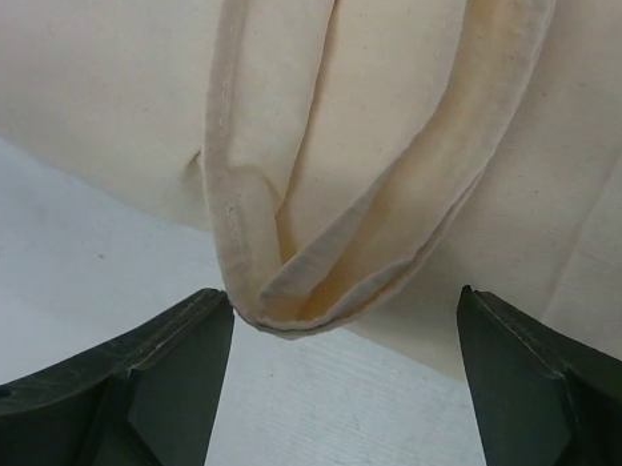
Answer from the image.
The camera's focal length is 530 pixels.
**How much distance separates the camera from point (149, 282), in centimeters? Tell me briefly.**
From where the picture was taken, point (149, 282) is about 28.3 cm away.

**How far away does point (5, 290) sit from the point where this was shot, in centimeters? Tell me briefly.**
From the lens, point (5, 290) is about 32.3 cm away.

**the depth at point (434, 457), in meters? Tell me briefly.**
The camera is separated from point (434, 457) by 0.253 m.

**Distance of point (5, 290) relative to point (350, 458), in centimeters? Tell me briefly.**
Measured point to point, point (350, 458) and point (5, 290) are 22.5 cm apart.

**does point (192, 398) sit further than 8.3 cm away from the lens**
Yes

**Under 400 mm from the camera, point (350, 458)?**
Yes

